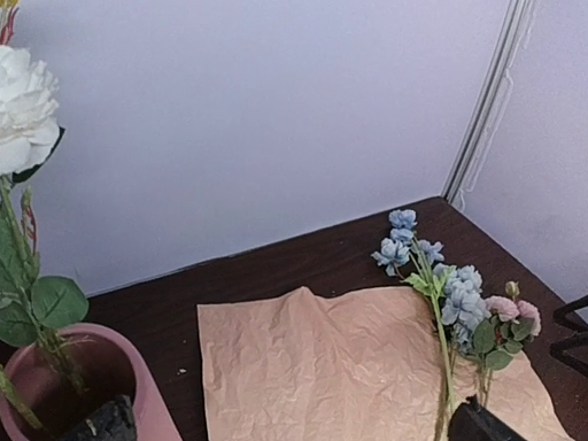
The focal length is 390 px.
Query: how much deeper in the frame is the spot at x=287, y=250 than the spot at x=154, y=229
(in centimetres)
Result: 14.3
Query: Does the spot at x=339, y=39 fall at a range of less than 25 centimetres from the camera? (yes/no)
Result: No.
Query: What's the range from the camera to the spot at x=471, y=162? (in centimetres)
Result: 90.9
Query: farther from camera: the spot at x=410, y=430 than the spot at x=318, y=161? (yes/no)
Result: No.
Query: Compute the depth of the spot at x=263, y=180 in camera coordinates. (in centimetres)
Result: 61.6
